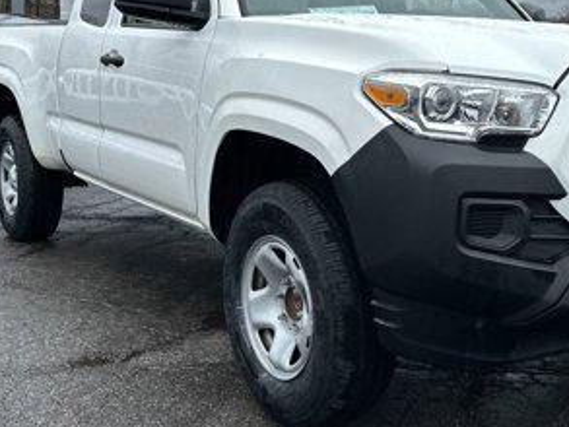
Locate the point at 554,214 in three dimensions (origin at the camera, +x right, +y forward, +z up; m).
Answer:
(0.79, 2.45, 0.00)

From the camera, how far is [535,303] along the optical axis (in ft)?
7.90

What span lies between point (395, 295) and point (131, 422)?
1.27 m

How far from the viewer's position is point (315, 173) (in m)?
3.09

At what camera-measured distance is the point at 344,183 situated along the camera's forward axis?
2683mm

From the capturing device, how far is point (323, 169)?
300cm

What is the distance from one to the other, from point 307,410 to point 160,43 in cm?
187

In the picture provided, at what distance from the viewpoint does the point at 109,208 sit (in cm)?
741

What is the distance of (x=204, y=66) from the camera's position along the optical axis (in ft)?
11.8

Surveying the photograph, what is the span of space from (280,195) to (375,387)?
2.44 ft

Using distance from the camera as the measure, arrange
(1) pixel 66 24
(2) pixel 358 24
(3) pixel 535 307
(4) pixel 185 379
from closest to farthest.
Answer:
(3) pixel 535 307 → (2) pixel 358 24 → (4) pixel 185 379 → (1) pixel 66 24

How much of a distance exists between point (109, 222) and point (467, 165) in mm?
4837

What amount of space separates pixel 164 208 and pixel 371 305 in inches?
65.7

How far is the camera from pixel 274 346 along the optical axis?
3.29 meters

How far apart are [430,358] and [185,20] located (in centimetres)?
186

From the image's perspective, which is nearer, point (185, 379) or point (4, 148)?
point (185, 379)

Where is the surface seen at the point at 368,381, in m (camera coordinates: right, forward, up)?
(0.28, 2.92, -0.56)

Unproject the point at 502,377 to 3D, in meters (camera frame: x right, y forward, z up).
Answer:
(0.94, 3.71, -0.71)

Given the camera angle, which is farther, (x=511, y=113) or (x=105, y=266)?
(x=105, y=266)

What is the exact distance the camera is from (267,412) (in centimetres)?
329

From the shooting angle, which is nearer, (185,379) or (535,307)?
(535,307)

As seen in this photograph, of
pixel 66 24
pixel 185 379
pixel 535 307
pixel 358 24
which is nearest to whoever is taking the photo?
pixel 535 307

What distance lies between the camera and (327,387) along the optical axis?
9.64 feet
